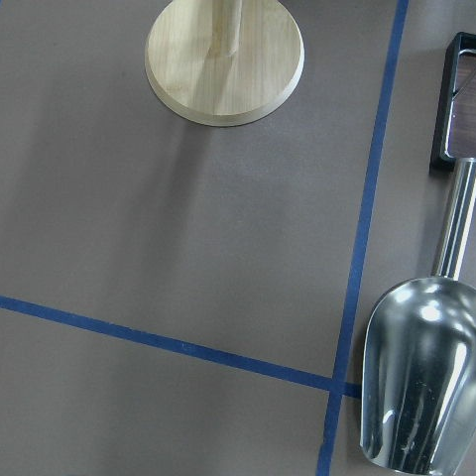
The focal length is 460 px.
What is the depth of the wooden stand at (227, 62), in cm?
43.4
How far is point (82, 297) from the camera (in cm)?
39.1
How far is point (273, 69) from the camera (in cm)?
42.7
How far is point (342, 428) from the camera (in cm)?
35.6
